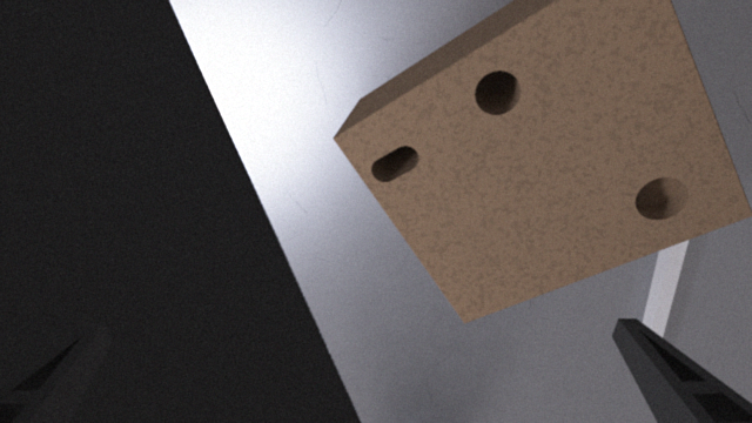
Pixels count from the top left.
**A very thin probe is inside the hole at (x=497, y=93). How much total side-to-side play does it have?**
approximately 2 centimeters

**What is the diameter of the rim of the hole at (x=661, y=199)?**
approximately 2 centimeters

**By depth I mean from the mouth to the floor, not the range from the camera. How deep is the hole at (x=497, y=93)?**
approximately 4 centimeters

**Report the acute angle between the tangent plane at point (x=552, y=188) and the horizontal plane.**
approximately 0°

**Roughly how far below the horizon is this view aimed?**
approximately 60°

